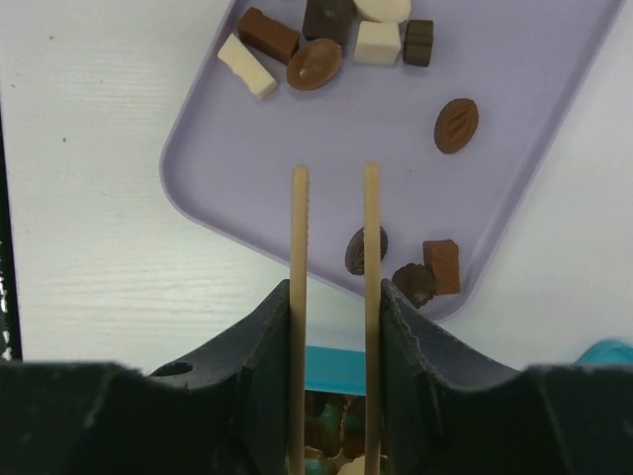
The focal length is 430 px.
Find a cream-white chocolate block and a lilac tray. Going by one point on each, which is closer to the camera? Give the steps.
Cream-white chocolate block: pixel (244, 64), depth ≈ 25.0 cm
Lilac tray: pixel (515, 49), depth ≈ 28.0 cm
Depths: 25.0 < 28.0
Closer: cream-white chocolate block
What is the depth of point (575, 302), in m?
0.308
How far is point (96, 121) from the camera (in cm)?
26.7
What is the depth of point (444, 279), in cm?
28.1
